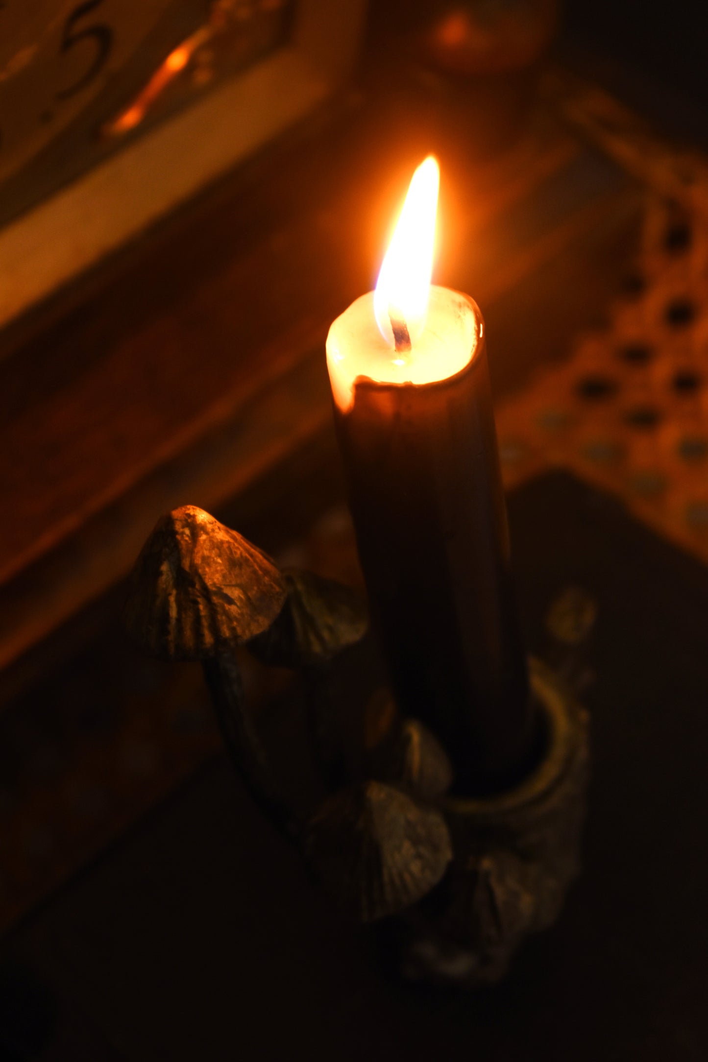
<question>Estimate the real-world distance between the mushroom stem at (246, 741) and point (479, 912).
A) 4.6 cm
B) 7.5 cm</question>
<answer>A</answer>
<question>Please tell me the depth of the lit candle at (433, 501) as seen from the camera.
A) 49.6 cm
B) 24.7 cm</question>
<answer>B</answer>
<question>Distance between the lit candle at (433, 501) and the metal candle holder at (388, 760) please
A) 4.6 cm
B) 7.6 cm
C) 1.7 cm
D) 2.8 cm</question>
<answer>A</answer>
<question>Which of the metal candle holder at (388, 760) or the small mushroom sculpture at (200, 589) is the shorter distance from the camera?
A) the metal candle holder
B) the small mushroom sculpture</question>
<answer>B</answer>
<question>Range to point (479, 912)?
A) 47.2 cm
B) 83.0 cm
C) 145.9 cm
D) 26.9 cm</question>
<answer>D</answer>
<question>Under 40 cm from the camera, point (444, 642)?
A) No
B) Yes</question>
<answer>B</answer>
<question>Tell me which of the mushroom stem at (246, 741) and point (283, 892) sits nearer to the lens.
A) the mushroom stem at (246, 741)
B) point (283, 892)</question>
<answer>A</answer>
